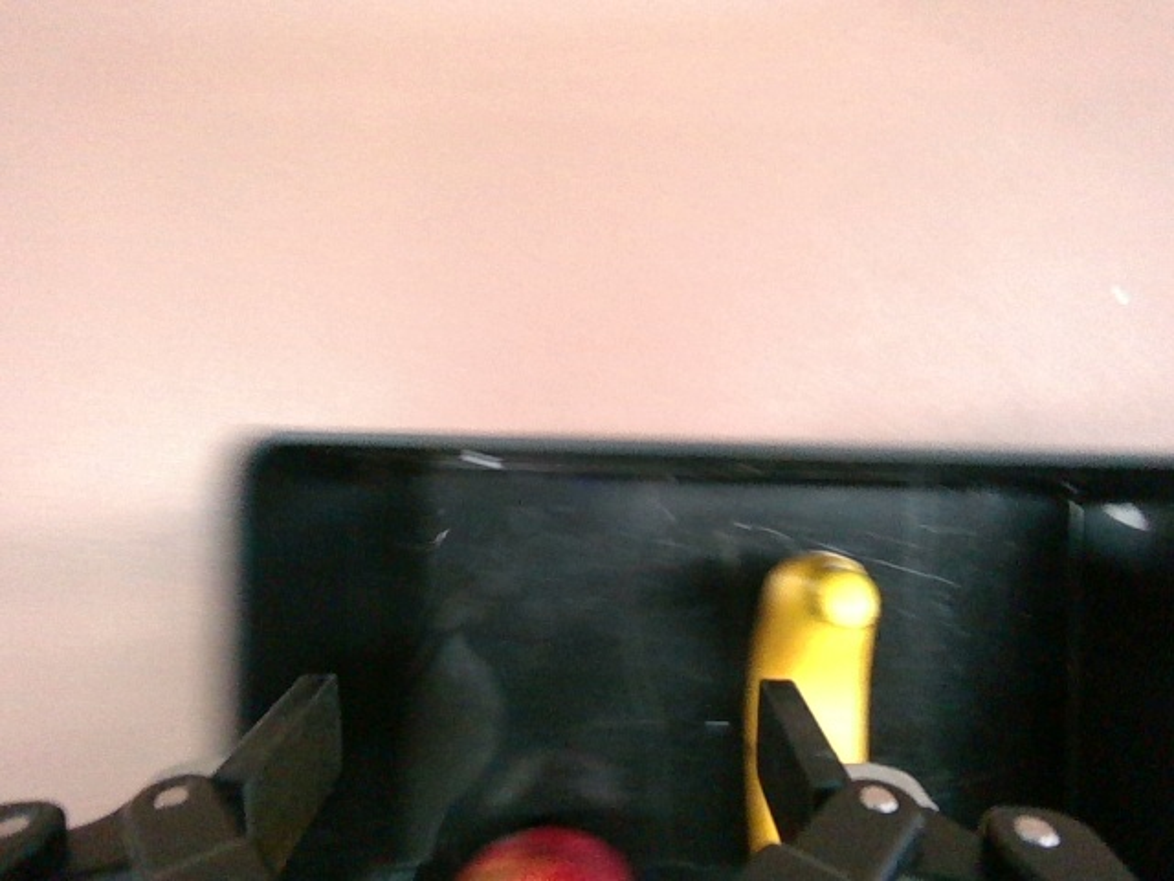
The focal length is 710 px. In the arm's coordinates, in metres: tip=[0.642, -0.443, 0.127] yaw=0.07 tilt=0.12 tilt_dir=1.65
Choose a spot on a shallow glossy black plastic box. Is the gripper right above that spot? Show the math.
Shallow glossy black plastic box: at (606, 553)
Where the gripper would land: (569, 610)
Error right in the picture: about 0.016 m
Error up in the picture: about 0.024 m
Picture right, in the arm's axes = (cos(yaw), sin(yaw)) = (cos(0.07), sin(0.07)) = (0.998, 0.070)
Picture up, in the arm's axes = (-sin(yaw), cos(yaw)) = (-0.070, 0.998)
Move = error right * picture right + error up * picture up = 0.016 * (0.998, 0.070) + 0.024 * (-0.070, 0.998) = (0.014, 0.025) m
Goal = tip + move = (0.642, -0.443) + (0.014, 0.025) = (0.656, -0.418) m
Length of the move = sqrt(0.014^2 + 0.025^2) = 0.029 m
Lined up (within 0.02 m)? 0.029 >= 0.02, so no
